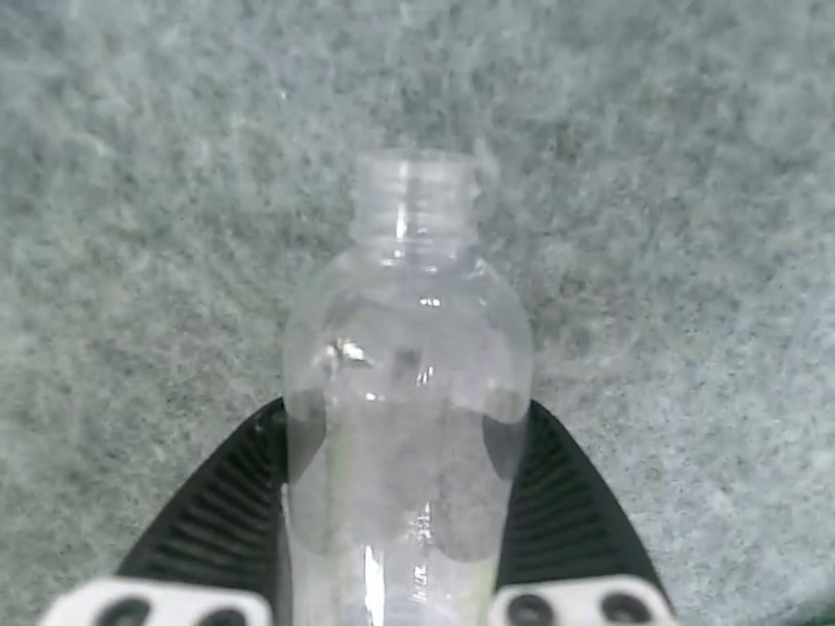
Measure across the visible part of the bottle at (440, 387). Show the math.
True span ≈ 5.2 cm
Endpoints: (285, 387), (530, 387)
Span in pixels = 530 − 285 = 245 px
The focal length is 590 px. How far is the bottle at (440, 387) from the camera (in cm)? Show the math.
Distance from the camera = focal length × true span ÷ span in pixels = 590 × 5.2 ÷ 245 = 12.5 cm
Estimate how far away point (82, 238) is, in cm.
11.9
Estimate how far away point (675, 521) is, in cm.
15.2
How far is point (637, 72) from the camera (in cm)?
11.5
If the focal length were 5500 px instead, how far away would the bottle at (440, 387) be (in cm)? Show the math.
Distance from the camera = focal length × true span ÷ span in pixels = 5500 × 5.2 ÷ 245 = 116.7 cm
